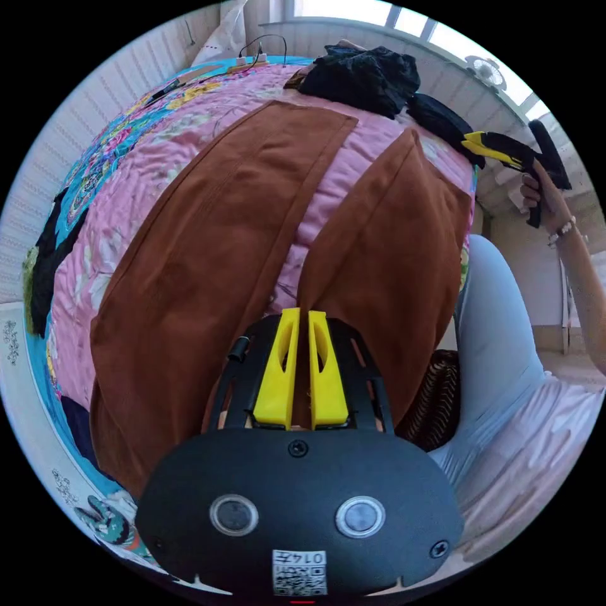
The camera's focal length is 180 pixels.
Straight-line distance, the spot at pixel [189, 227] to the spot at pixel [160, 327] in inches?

Approx. 5.7in

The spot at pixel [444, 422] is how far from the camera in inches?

Approx. 10.7in

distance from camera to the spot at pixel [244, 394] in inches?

Approx. 2.6in

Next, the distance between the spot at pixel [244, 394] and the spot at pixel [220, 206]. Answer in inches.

Approx. 9.8in

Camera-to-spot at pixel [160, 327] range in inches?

Approx. 7.5in

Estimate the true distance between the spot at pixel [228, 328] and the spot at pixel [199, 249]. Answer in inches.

Approx. 4.5in

